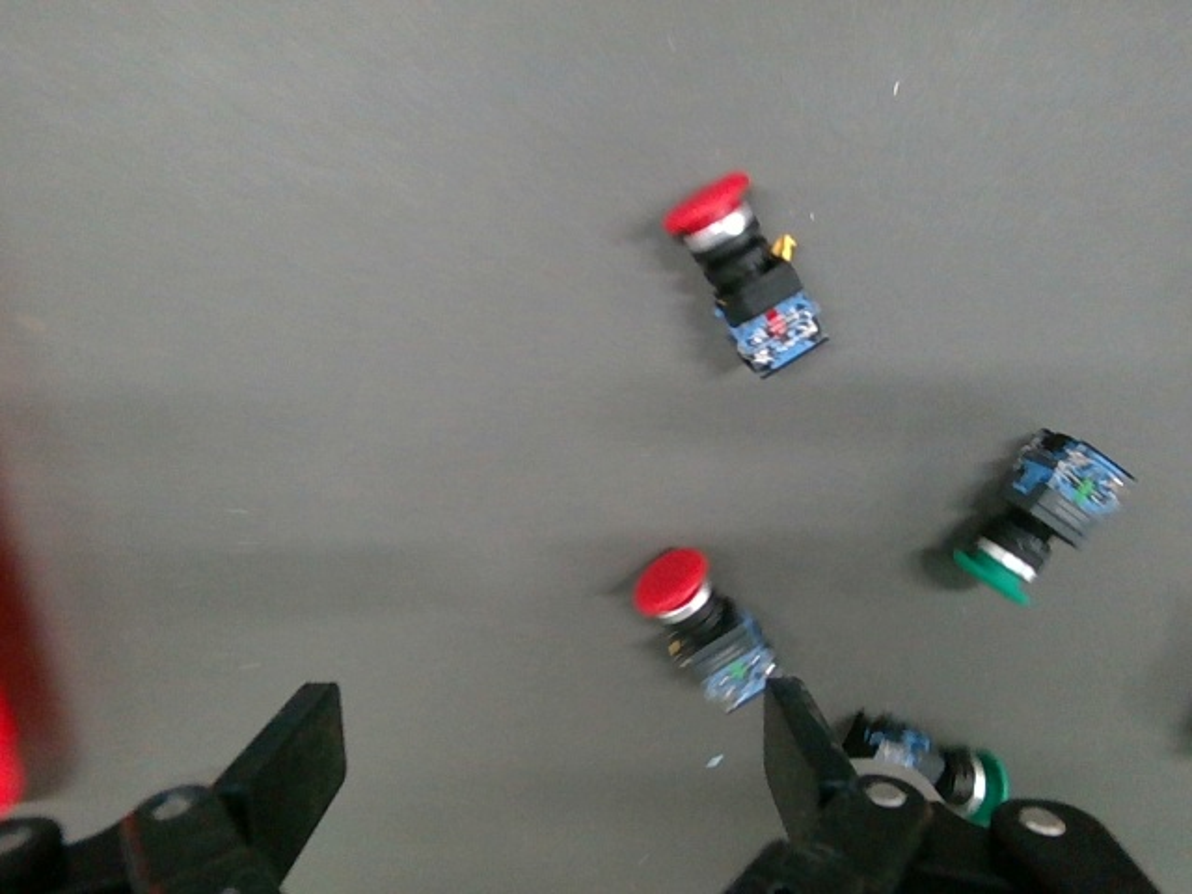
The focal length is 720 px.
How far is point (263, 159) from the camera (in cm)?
29.6
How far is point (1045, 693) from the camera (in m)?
0.385
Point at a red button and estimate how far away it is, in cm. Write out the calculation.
Position in the image: (677, 576)
Edge pixels: (640, 612), (699, 553)
Span in pixels = √((699 − 640)² + (612 − 553)²) = 83 px
Physical span ≈ 3.9 cm
Depth = focal length × physical span / span in pixels = 720 × 3.9 / 83 = 33.8 cm
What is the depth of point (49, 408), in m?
0.326
